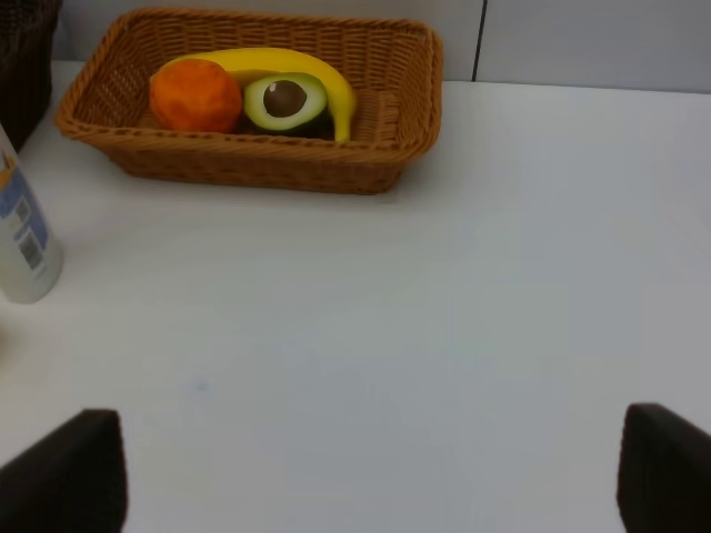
[request] Measured only along the gripper's pointing direction, how far away from the fingertips is the orange-tan basket at (257, 161)? Measure in mm.
[reply] 417
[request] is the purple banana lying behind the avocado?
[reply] There's a banana behind the avocado, but it's yellow, not purple.
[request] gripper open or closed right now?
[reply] It's open, with the two dark fingers wide apart at the bottom corners.
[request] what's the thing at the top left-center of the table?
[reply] It's a brown woven basket with some fruit in it.
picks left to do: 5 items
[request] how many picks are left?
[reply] 5 items
